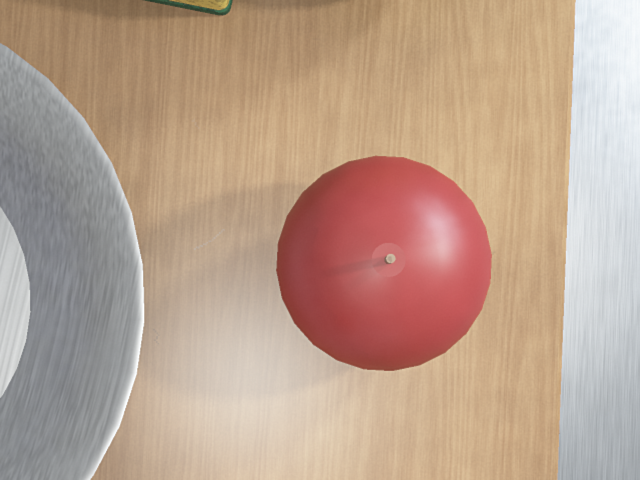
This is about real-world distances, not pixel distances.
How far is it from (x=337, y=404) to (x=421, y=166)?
9.1 cm

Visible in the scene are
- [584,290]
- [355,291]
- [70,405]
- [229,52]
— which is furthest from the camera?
[584,290]

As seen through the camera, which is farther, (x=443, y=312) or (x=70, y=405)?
(x=70, y=405)

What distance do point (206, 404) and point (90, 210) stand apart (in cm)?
7.7

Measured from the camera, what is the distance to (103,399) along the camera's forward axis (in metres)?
0.309

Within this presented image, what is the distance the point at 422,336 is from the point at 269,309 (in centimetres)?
7.2

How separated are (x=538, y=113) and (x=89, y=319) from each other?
0.168 meters

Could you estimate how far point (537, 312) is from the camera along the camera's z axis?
32.9 cm

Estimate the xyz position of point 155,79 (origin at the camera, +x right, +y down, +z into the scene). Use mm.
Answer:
(-58, -56, 335)

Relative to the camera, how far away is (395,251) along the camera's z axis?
0.269m

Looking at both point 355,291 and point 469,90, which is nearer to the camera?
point 355,291

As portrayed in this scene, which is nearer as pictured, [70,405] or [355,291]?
[355,291]

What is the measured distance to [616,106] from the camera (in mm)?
1274

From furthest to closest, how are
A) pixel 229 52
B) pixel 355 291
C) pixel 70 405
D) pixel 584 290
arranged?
pixel 584 290, pixel 229 52, pixel 70 405, pixel 355 291

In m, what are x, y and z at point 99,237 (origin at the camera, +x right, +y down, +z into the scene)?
(-0.072, -0.001, 0.314)

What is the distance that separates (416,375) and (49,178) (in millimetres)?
141

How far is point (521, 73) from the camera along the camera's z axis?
33.3 cm

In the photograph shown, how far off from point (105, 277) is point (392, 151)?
0.350ft

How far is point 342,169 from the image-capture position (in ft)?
0.946

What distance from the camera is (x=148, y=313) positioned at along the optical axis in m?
0.331

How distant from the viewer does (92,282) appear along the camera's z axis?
0.316 meters

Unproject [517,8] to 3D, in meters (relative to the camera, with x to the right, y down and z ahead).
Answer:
(0.069, -0.081, 0.335)

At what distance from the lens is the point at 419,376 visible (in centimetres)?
32.8
